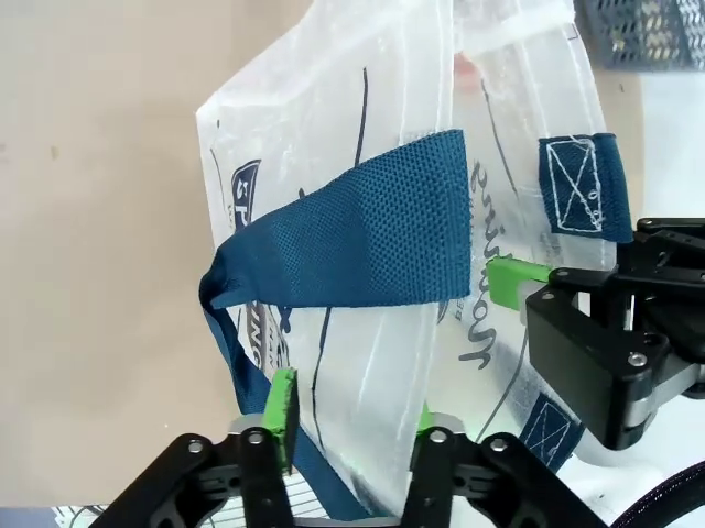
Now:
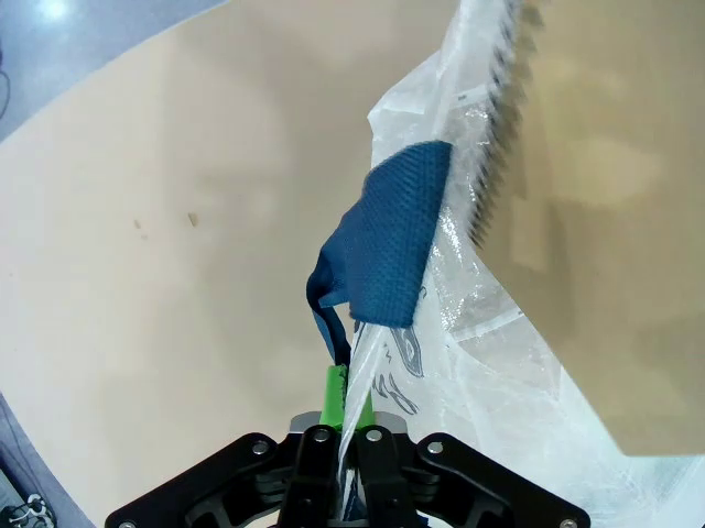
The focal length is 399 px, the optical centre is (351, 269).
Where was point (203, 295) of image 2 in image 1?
[47, 239]
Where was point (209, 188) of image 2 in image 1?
[77, 132]
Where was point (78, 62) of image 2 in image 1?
out of view
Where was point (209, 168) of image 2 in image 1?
[82, 112]
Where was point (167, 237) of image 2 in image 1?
[28, 172]
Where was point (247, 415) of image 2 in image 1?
[69, 369]
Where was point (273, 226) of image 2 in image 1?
[126, 184]
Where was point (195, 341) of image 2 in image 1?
[32, 284]
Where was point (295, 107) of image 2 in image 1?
[180, 70]
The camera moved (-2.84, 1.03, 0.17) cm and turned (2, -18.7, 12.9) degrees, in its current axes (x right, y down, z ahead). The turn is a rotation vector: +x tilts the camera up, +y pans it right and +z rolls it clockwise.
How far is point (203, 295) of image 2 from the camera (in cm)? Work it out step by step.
Same point in image 1: (47, 239)
Lens distortion: too large to triangulate
Depth by eye ≈ 36.2 cm
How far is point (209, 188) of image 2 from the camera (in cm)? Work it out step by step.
Same point in image 1: (77, 132)
Lens distortion: too large to triangulate
Depth by eye ≈ 34.6 cm
